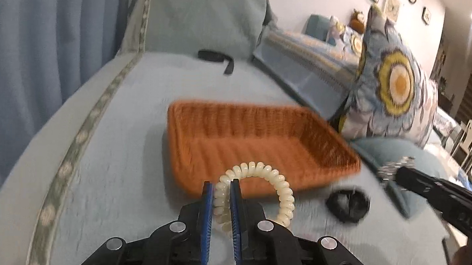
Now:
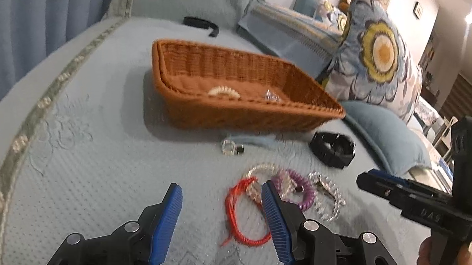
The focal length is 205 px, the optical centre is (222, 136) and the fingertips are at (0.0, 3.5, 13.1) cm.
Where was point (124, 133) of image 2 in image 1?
[147, 211]
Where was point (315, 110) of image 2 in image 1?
[332, 173]
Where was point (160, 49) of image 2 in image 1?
[175, 116]
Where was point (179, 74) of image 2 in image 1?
[198, 136]
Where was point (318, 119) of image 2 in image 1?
[334, 179]
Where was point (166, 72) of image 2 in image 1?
[183, 146]
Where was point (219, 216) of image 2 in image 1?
out of view
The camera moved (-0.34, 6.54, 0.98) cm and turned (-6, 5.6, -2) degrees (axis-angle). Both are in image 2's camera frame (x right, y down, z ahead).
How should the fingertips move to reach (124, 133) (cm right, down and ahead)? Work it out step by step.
In image 1: (147, 211)
Lens distortion: too large to triangulate
Estimated depth ≈ 21.1 cm
Right of the camera ≈ -11.0 cm
Down from the camera ≈ -0.3 cm
Offset = (right, down, depth) − fingertips = (-11.0, -0.3, 21.1) − (0.0, 3.5, 13.1) = (-11.0, -3.8, 8.0) cm
Would the fingertips close on that exact spot? no
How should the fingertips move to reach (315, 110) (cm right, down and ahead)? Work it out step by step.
In image 1: (332, 173)
Lens distortion: too large to triangulate
Estimated depth ≈ 25.2 cm
Right of the camera ≈ 12.4 cm
Down from the camera ≈ -3.5 cm
Offset = (right, down, depth) − fingertips = (12.4, -3.5, 25.2) − (0.0, 3.5, 13.1) = (12.4, -7.0, 12.1) cm
Would the fingertips close on that exact spot? no
